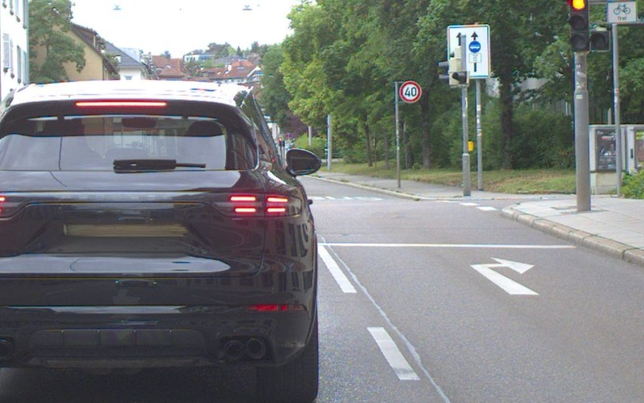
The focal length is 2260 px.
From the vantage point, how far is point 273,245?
10715 millimetres

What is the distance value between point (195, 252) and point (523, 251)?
15.0 m

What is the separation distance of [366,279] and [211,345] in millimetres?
9978

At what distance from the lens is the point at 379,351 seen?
14.4 meters

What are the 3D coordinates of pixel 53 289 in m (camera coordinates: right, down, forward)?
(-1.27, 0.41, 10.66)

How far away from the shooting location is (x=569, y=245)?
26.8 meters

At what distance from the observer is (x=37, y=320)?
1064cm

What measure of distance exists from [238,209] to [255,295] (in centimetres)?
41

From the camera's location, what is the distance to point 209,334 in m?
10.6

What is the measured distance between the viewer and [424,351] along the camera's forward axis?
1449cm

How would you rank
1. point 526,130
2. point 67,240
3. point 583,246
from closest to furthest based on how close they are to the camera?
point 67,240
point 583,246
point 526,130

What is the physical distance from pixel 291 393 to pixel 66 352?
127 centimetres

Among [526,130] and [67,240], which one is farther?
[526,130]

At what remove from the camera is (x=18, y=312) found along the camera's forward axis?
34.9 feet

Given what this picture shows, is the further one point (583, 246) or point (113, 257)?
point (583, 246)

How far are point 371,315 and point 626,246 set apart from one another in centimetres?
832

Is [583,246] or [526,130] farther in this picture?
[526,130]

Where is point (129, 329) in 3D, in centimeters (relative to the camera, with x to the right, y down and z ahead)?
(-89, 59, 1050)

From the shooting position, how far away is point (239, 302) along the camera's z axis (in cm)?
1060

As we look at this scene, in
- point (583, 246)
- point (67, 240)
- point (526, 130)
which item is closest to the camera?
point (67, 240)

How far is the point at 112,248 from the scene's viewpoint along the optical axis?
34.7ft

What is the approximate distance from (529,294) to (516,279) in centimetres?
160

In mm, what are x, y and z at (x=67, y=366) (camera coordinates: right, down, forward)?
(-1201, 777, 10695)
